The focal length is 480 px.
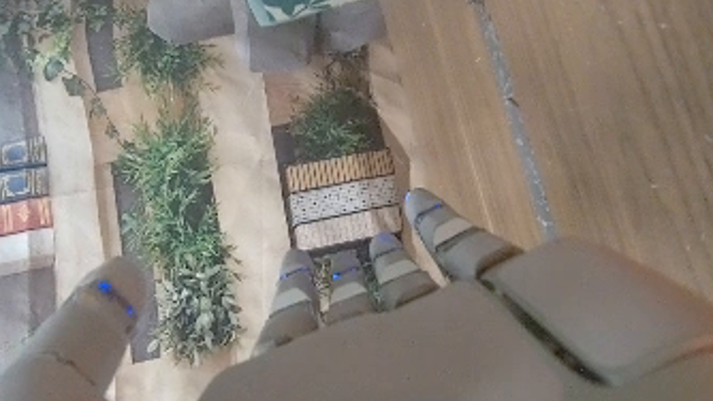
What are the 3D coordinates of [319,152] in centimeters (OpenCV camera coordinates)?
(-4.2, -4.8, 51.6)

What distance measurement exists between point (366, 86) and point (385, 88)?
21mm

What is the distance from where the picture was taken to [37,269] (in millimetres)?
493

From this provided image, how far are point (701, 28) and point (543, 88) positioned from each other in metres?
0.10

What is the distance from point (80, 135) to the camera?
0.51 meters

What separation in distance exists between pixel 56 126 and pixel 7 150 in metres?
0.06

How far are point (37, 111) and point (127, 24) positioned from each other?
13.3 centimetres

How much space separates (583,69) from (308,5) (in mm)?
123

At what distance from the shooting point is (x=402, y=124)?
52.7 centimetres

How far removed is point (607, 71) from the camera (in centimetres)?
18.5

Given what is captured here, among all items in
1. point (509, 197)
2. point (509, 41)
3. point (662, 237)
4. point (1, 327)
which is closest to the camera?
point (662, 237)

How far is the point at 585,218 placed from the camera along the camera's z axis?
227 millimetres

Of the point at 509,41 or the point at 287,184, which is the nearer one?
the point at 509,41

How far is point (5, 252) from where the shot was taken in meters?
0.49

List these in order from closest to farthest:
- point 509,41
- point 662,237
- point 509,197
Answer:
1. point 662,237
2. point 509,41
3. point 509,197

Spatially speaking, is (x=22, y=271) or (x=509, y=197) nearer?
(x=509, y=197)

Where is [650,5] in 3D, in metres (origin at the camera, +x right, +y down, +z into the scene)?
(0.092, -0.057, 0.156)

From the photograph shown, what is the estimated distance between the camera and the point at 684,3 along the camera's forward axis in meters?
0.14

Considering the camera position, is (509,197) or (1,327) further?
(1,327)

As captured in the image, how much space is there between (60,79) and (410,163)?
0.39 meters

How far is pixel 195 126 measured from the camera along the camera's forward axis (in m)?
0.51

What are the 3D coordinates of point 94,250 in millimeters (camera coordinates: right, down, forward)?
(-283, 49, 500)

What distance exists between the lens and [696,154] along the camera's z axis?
0.15 metres
